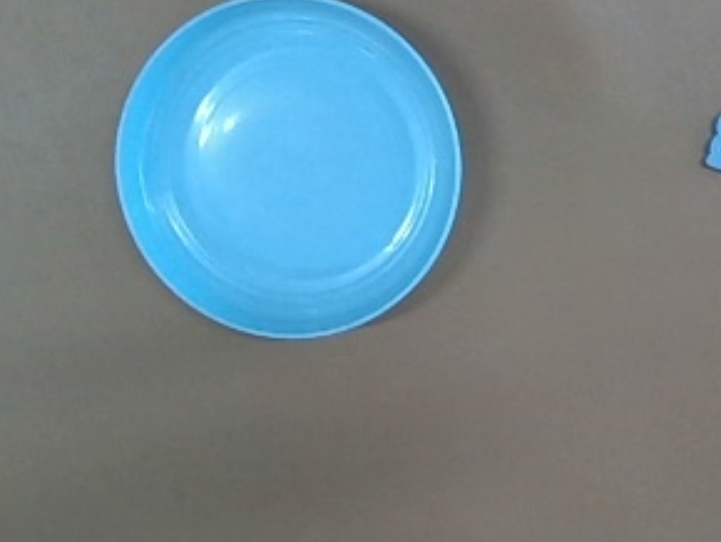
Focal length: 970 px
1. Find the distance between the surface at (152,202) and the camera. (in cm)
Estimated at 58.9 cm.
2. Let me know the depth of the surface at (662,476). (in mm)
I'd say 582 mm.
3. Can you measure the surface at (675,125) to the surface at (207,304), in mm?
~295 mm
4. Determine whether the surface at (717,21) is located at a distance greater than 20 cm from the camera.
yep
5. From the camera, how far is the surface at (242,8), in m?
Somewhere near 0.552 m.
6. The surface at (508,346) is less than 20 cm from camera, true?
nope
